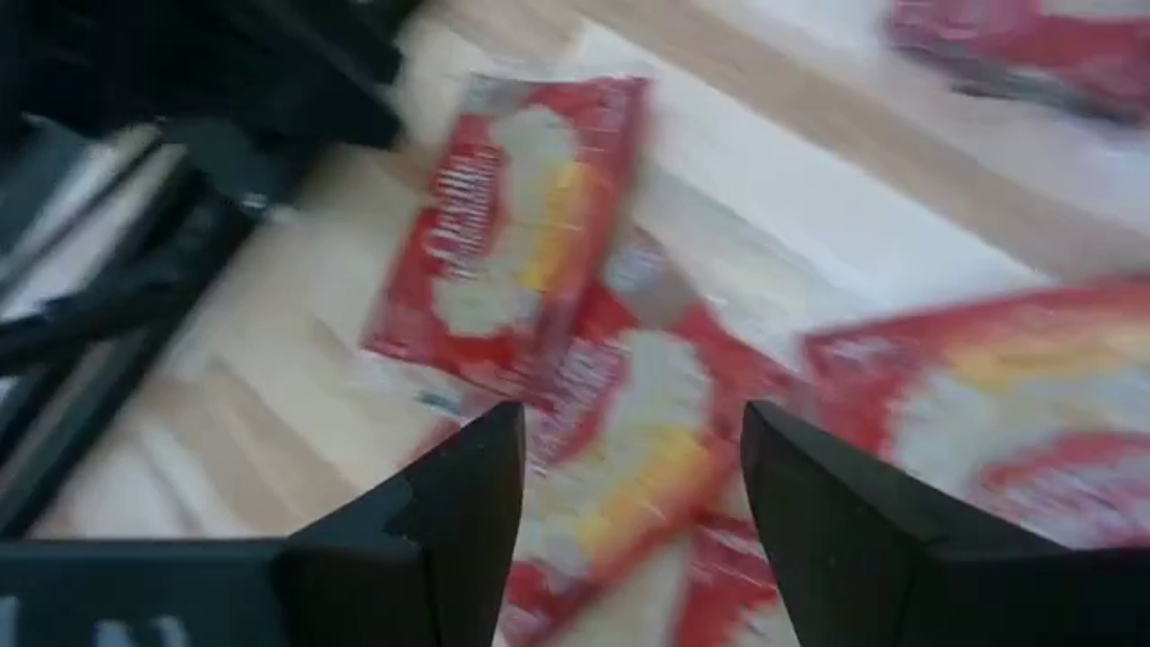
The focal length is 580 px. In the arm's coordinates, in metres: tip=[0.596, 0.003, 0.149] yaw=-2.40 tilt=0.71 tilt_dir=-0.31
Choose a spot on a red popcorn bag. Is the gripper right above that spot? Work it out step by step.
Red popcorn bag: pixel (989, 392)
Where the gripper would land: (731, 447)
Error right in the image ≈ 0.079 m
Error up in the image ≈ 0.014 m
Image right, in the arm's axes = (cos(yaw), sin(yaw)) = (cos(-2.40), sin(-2.40)) = (-0.737, -0.675)
Image up, in the arm's axes = (-sin(yaw), cos(yaw)) = (0.675, -0.737)
Move = error right × image right + error up × image up = 0.079 × (-0.737, -0.675) + 0.014 × (0.675, -0.737) = (-0.049, -0.064) m
New position = tip + move = (0.596, 0.003) + (-0.049, -0.064) = (0.547, -0.061) m
Distance to move = √((-0.049)² + (-0.064)²) = 0.081 m
Lined up (within 0.02 m)? 0.081 ≥ 0.02, so no
